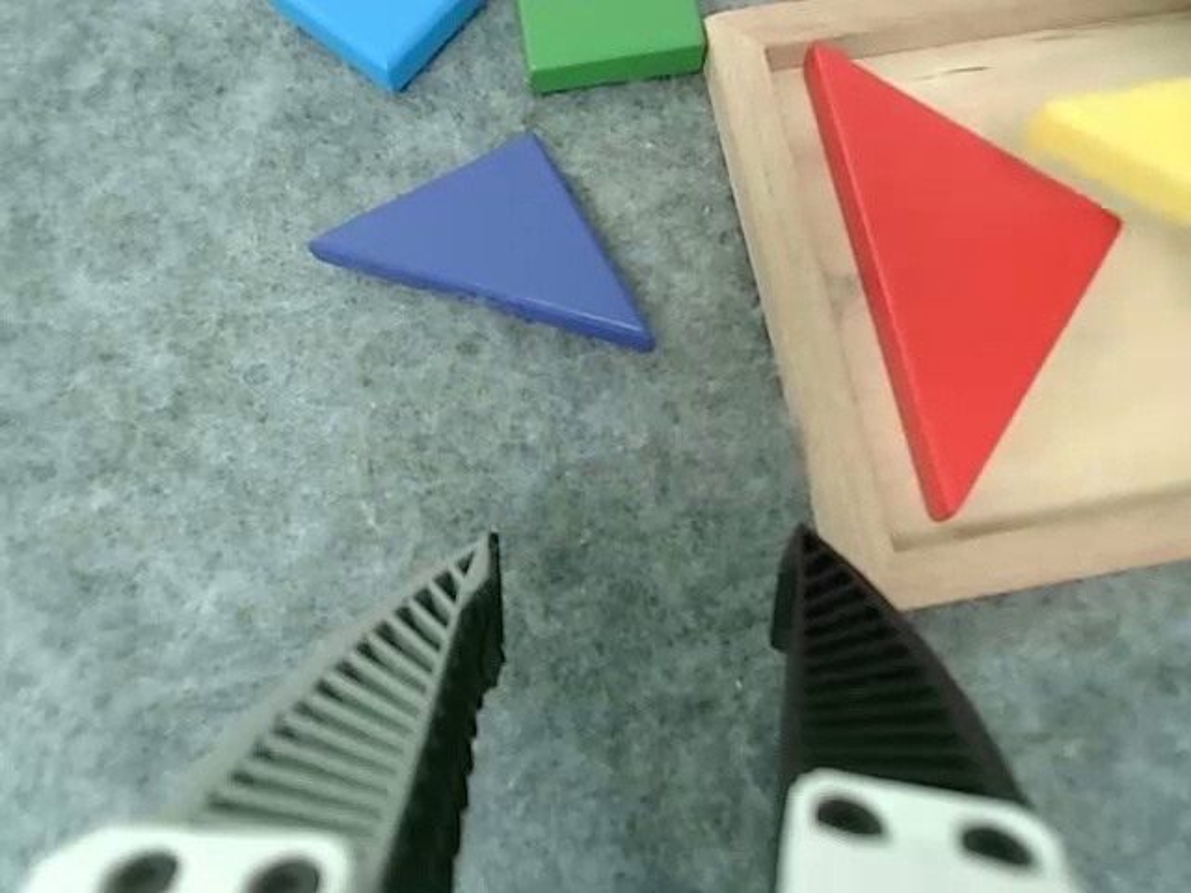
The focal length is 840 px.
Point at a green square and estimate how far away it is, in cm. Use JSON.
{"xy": [605, 38], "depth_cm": 13.8}
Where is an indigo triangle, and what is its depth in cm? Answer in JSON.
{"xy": [494, 244], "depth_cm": 12.8}
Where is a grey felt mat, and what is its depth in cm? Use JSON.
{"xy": [226, 484], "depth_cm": 12.3}
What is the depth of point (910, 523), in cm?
12.2
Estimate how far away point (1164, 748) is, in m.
0.114
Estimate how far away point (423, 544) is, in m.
0.120
